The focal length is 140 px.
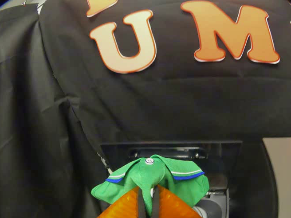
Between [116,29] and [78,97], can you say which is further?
[78,97]

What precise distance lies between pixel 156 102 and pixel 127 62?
0.796 feet

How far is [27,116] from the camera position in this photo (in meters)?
0.460

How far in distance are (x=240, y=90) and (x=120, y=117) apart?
60.6 cm

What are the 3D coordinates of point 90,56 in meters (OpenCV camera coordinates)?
(-0.268, -0.304, 0.620)

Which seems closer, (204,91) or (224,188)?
(224,188)

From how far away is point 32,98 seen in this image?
0.491m

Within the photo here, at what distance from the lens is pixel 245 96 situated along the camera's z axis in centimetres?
48.6

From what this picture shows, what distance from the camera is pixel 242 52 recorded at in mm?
403

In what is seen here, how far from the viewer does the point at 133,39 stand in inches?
20.53

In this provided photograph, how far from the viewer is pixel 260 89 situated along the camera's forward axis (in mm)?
442

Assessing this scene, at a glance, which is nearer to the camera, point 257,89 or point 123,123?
point 257,89

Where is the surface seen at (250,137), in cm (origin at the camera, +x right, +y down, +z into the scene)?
(52.1, 14.5, 55.3)

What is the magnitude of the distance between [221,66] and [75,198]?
1.098 metres

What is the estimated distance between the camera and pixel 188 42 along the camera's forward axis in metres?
0.466

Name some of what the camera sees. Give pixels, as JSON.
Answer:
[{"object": "washer", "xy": [215, 205]}, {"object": "green garment", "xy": [149, 177]}]

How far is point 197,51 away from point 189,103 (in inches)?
10.17

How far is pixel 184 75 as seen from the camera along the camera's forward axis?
544 mm
